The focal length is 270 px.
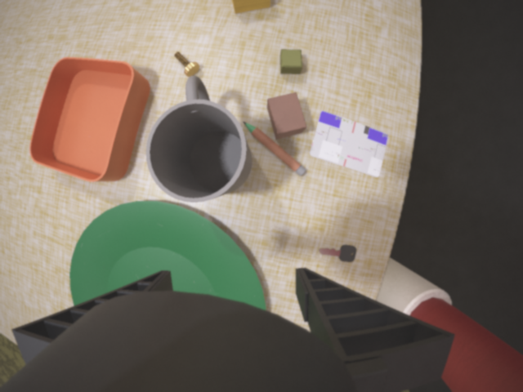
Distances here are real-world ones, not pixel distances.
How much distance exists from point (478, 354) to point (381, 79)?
0.314 metres

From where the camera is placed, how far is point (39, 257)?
300 mm

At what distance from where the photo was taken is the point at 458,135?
541 mm

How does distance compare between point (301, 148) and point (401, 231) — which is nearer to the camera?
point (301, 148)

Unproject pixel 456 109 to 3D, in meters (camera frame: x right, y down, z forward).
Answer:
(0.507, -0.224, 0.556)

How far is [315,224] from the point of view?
0.297m

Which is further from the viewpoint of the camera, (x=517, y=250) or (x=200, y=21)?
(x=517, y=250)

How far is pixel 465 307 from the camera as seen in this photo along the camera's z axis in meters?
0.406

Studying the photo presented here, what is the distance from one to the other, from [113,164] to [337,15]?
321mm

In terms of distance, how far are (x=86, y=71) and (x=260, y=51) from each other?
23.1 centimetres

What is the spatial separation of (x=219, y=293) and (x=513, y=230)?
50.0 cm

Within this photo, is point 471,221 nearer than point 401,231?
Yes

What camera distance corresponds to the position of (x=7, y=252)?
301 mm

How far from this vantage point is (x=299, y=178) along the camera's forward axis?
0.966 ft

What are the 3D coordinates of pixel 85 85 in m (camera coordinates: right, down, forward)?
(-0.230, -0.145, 0.284)

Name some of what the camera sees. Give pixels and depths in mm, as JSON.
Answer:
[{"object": "plate", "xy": [157, 246], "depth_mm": 294}, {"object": "cube", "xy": [291, 61], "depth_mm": 265}, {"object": "pen", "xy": [276, 149], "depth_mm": 283}, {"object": "key", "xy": [340, 253], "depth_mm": 295}, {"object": "bolt", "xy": [189, 67], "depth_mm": 269}, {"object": "mug", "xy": [197, 148], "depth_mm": 289}]

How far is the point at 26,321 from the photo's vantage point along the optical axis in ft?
1.008

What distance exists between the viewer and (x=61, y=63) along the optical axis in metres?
0.245
